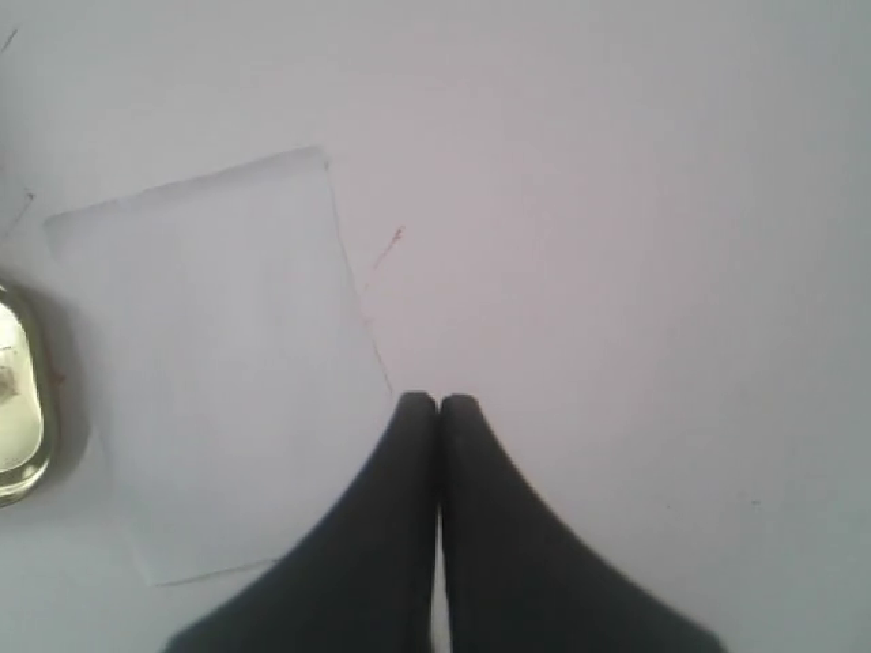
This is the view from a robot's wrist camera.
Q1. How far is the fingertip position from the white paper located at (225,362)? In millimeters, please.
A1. 149 mm

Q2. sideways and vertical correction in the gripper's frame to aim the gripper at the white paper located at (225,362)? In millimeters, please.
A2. 75 mm to the left, then 39 mm down

